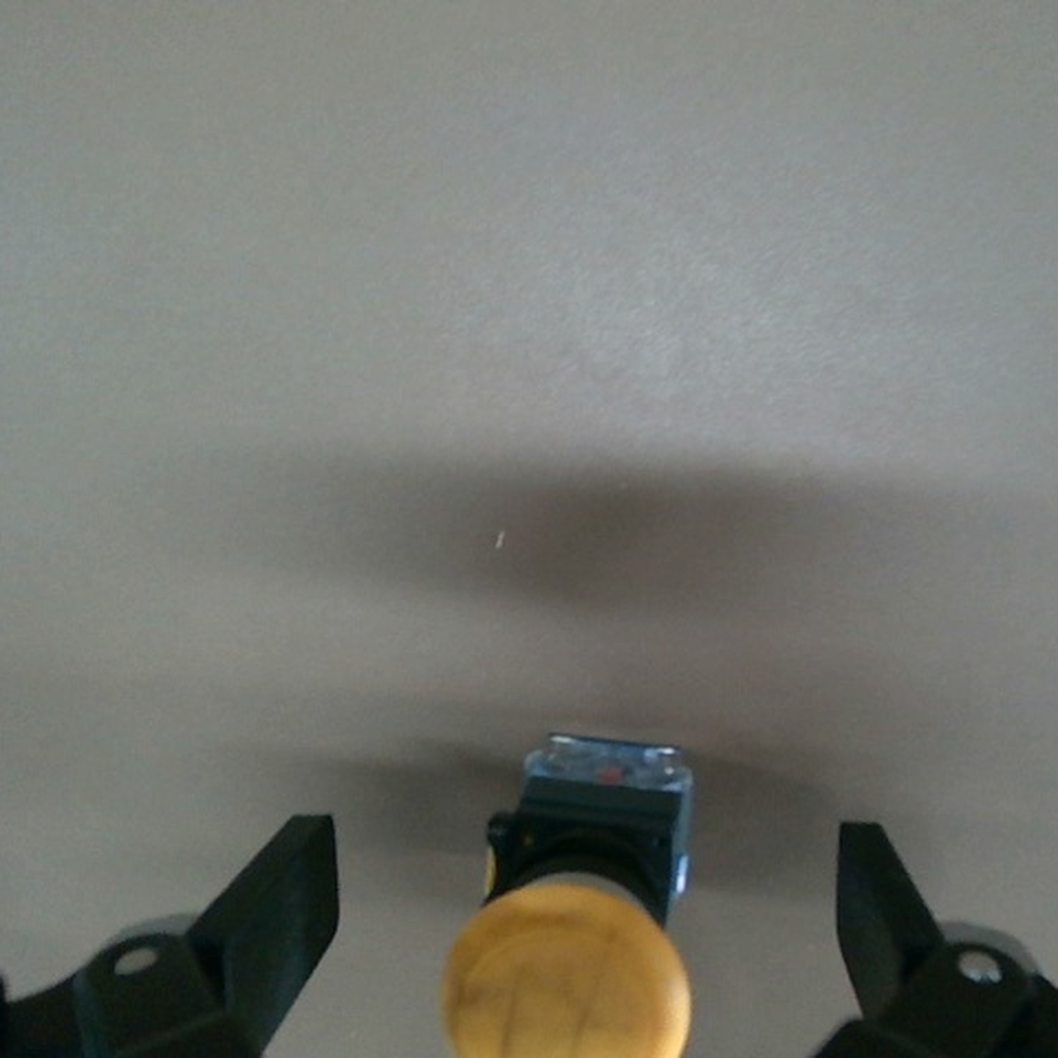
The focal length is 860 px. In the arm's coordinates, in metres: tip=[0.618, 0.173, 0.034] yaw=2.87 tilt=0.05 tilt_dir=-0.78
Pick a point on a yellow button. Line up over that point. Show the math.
Yellow button: at (574, 948)
Where the gripper would land: (595, 842)
Gap right in the image ≈ 0.001 m
Gap up in the image ≈ 0.001 m
Image right, in the arm's axes = (cos(yaw), sin(yaw)) = (cos(2.87), sin(2.87)) = (-0.963, 0.268)
Image up, in the arm's axes = (-sin(yaw), cos(yaw)) = (-0.268, -0.963)
Move = gap right × image right + gap up × image up = 0.001 × (-0.963, 0.268) + 0.001 × (-0.268, -0.963) = (-0.001, -0.001) m
Target = tip + move = (0.618, 0.173) + (-0.001, -0.001) = (0.617, 0.172) m
Distance to move = √((-0.001)² + (-0.001)²) = 0.001 m
Lined up already (within 0.02 m)? 0.001 < 0.02, so yes
